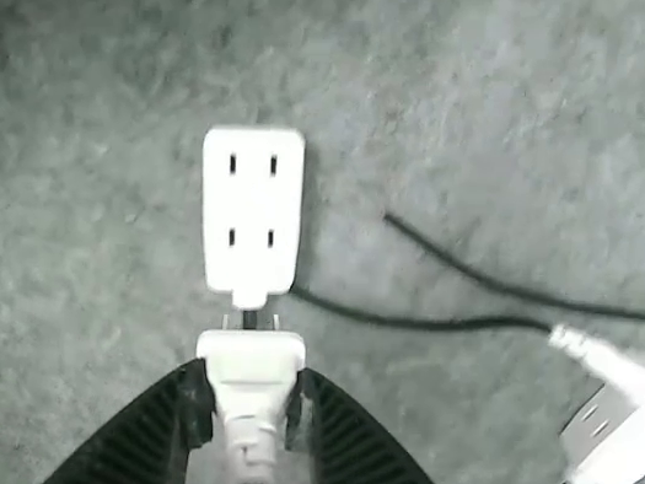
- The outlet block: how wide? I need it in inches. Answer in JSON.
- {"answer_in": 1.1}
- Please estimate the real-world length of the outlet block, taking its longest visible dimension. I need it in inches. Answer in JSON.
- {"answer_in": 2.2}
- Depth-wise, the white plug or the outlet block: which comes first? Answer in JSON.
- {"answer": "white plug"}
